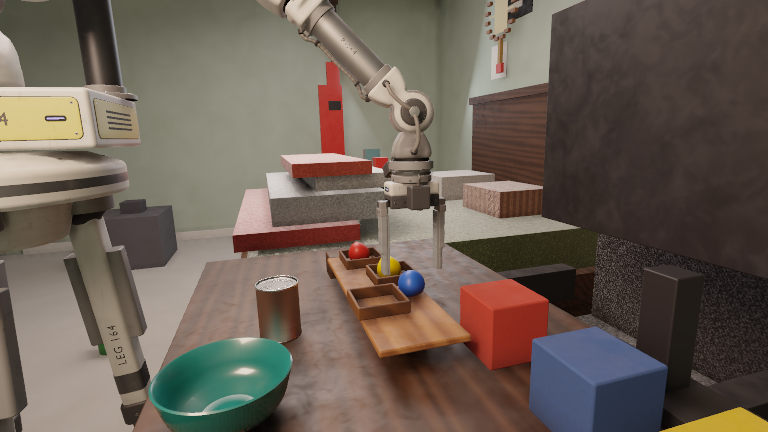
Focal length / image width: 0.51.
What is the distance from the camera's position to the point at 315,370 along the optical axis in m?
0.552

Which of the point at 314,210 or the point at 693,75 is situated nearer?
the point at 693,75

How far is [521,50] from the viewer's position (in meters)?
3.365

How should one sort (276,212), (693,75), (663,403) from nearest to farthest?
(663,403), (693,75), (276,212)

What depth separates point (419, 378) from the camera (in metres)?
0.527

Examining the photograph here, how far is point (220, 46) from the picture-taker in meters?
4.149

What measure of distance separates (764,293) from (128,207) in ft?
13.139

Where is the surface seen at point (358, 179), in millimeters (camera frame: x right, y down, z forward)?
(-117, -167, 1827)

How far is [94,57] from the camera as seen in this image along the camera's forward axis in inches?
25.28

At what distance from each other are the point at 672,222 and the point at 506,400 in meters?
0.303

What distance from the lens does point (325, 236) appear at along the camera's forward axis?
162.5 cm

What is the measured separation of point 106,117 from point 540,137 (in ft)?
8.405

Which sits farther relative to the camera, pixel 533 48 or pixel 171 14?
pixel 171 14

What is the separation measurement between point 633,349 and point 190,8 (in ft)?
15.648

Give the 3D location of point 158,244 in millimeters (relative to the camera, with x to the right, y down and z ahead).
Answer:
(-1923, 243, 3402)

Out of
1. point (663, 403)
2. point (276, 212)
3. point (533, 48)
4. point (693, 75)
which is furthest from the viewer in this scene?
point (533, 48)

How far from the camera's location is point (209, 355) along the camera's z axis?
0.507 meters

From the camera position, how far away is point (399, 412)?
18.25 inches

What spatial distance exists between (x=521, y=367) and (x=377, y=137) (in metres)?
4.422

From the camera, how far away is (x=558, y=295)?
122.4cm

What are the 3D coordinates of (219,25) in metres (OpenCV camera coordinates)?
(-1.696, -1.964, 4.112)

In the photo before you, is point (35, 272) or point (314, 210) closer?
point (314, 210)

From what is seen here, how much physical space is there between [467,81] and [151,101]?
3278 millimetres
